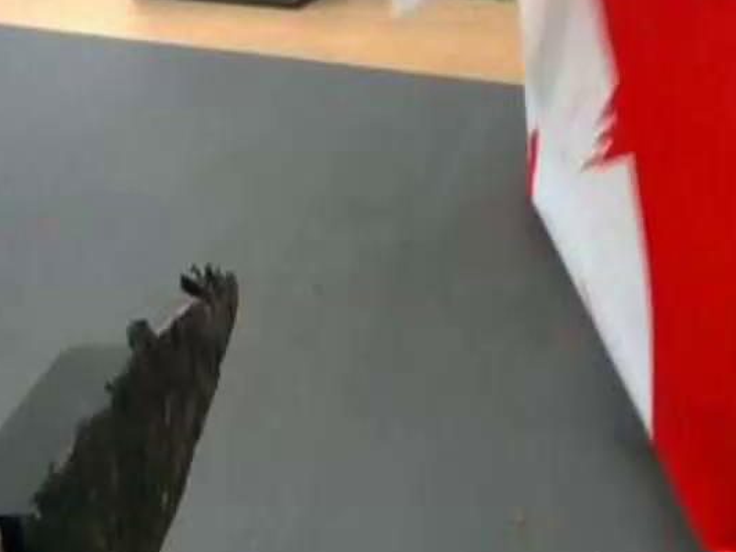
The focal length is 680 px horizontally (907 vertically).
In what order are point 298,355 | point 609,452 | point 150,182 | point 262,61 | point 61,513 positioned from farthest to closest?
point 262,61 > point 150,182 > point 298,355 > point 609,452 > point 61,513

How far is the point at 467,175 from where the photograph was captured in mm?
411

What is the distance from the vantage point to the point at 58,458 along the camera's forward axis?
88 mm

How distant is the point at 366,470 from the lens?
0.238 m

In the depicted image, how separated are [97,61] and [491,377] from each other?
0.453 meters

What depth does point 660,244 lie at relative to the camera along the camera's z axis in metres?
0.199

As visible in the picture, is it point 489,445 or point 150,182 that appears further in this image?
point 150,182

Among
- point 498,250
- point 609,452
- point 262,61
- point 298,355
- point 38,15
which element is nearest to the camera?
point 609,452

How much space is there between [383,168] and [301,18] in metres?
0.331

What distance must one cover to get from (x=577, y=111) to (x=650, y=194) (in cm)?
4.4

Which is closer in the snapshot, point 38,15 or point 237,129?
point 237,129

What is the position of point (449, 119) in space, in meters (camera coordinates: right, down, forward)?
(0.059, -0.083, 0.478)

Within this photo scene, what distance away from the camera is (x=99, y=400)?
0.097 meters

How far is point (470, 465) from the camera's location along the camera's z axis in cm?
23.6

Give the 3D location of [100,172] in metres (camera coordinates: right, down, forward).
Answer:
(-0.157, -0.046, 0.430)

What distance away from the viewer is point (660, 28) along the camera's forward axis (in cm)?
17.9

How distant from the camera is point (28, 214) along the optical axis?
394 mm

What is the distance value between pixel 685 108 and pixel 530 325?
129 mm

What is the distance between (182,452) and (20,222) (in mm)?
316

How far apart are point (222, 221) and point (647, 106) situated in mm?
248

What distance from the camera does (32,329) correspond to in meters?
0.313

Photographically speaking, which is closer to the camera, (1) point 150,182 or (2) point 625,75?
(2) point 625,75

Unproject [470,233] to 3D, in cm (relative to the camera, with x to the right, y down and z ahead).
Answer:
(5.6, -1.7, 35.8)
